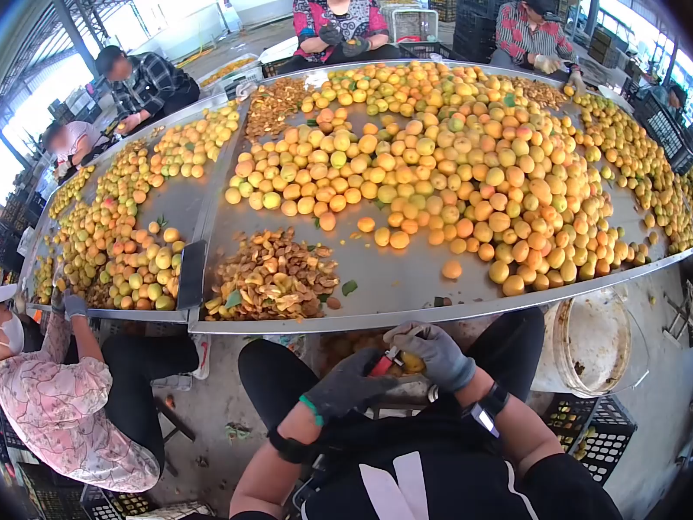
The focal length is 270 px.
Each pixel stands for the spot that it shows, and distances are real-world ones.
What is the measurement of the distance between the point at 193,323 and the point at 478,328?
871mm

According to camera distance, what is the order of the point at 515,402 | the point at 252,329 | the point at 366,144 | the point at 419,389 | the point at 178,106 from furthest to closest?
the point at 178,106
the point at 419,389
the point at 366,144
the point at 252,329
the point at 515,402

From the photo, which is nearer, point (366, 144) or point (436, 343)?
point (436, 343)

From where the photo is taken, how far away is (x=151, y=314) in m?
0.510

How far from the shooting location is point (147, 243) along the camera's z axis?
627mm

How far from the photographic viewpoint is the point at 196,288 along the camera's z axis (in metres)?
0.517

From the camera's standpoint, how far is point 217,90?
1.317 meters

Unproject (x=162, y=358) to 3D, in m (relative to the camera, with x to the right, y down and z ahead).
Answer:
(-0.592, 0.319, 0.667)

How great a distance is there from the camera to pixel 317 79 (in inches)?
37.51

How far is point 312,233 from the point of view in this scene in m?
0.626

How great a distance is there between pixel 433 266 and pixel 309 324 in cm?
28.8

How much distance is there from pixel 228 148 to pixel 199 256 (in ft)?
1.252

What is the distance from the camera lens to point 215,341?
3.016ft

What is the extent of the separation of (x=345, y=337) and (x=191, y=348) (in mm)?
568

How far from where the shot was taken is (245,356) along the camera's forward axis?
0.503 m

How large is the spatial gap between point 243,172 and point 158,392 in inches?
36.38

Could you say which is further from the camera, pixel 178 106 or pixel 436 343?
pixel 178 106

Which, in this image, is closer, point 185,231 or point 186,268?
point 186,268

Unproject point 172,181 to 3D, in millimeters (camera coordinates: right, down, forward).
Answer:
(-614, -280, 769)

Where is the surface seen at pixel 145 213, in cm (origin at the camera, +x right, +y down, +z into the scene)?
(-69.3, -16.0, 71.9)

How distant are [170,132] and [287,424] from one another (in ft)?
3.580

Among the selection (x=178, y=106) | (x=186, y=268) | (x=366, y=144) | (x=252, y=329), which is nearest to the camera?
(x=252, y=329)

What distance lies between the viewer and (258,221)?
25.97 inches
